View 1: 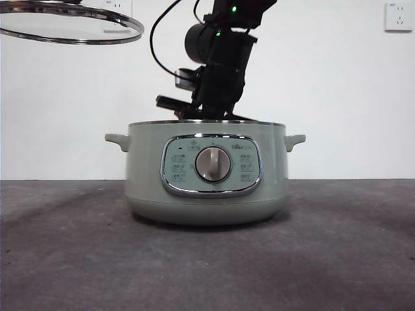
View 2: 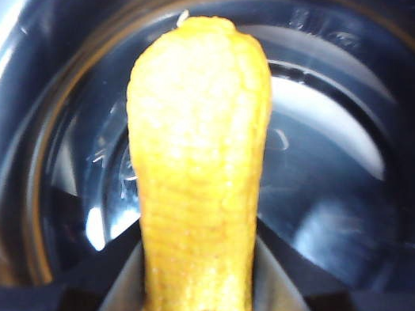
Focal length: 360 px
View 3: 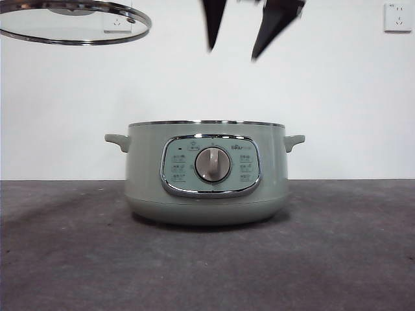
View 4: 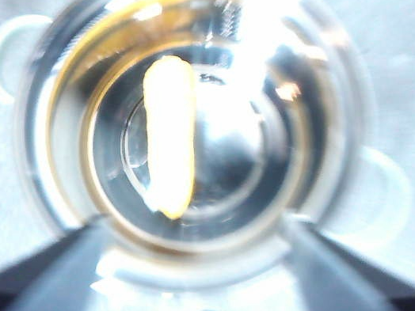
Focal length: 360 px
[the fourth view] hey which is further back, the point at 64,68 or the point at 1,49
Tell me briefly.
Farther: the point at 1,49
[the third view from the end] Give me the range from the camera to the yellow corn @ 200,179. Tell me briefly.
Its depth is about 9.1 cm.
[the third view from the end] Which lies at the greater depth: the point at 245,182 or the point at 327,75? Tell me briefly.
The point at 327,75 is further away.
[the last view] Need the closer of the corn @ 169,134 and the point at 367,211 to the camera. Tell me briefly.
The corn @ 169,134 is in front.
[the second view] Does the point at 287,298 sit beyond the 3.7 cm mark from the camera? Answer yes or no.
Yes.
